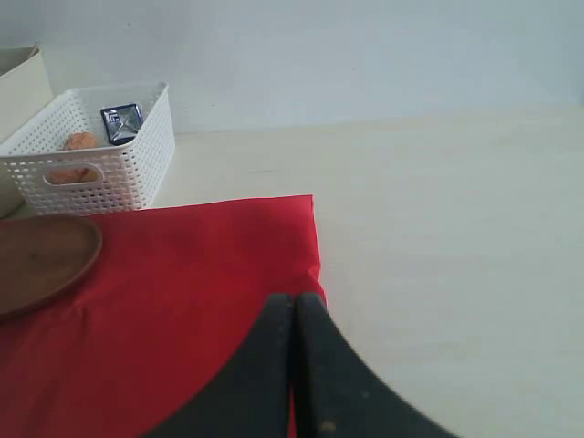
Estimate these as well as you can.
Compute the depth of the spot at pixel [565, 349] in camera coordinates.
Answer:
0.318 m
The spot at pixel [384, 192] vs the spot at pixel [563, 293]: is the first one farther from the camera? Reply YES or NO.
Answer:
YES
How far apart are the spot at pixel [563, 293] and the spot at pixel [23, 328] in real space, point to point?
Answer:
0.431 m
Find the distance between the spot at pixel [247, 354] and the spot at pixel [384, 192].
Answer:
0.443 m
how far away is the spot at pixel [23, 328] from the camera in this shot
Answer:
0.360 m
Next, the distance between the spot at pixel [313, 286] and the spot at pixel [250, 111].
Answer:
0.378 m
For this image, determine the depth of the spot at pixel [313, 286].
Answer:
0.372 m
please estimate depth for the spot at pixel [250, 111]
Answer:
0.679 m
